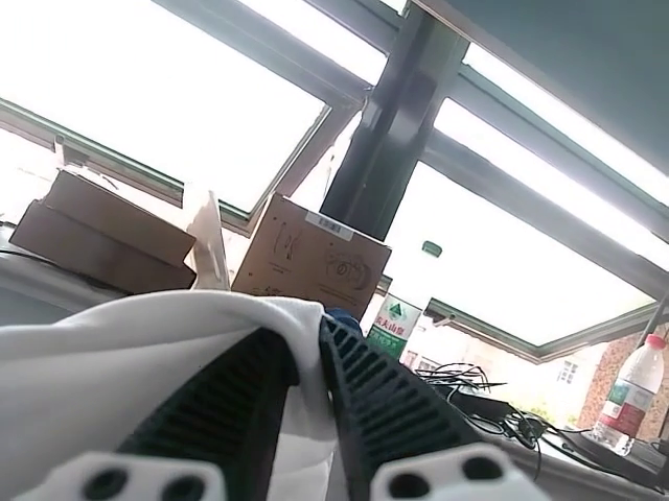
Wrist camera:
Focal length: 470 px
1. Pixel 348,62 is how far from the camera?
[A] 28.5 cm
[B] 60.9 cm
B
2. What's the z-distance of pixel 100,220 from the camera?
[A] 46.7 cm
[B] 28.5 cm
A
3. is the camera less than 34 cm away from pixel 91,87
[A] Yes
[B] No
B
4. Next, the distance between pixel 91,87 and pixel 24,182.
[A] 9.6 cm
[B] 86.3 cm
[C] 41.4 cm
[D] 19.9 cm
D
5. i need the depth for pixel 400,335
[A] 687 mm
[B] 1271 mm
A
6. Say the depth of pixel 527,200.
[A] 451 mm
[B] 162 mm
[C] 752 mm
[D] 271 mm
C
